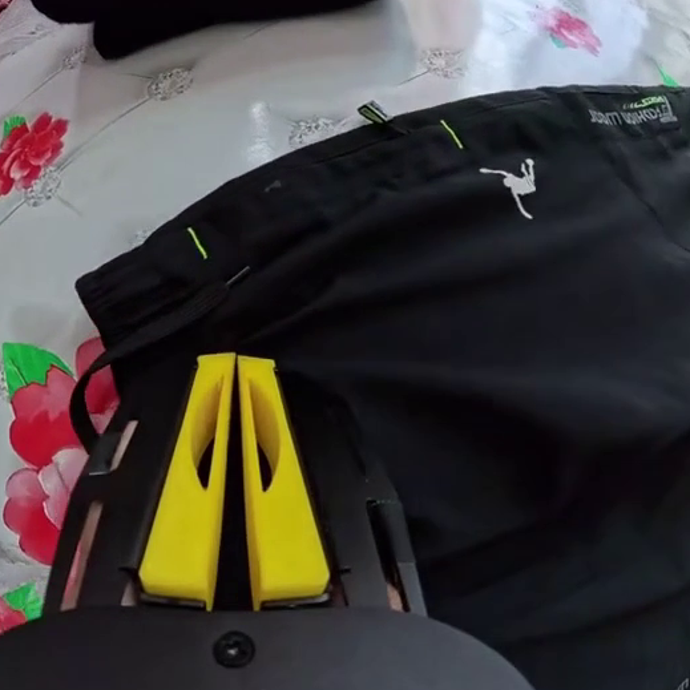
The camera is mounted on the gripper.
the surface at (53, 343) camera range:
16 cm.
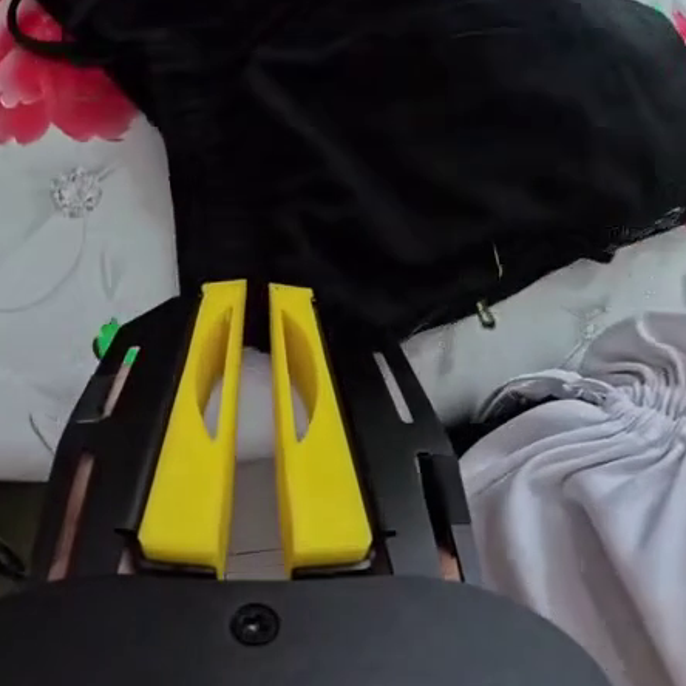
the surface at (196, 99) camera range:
21 cm.
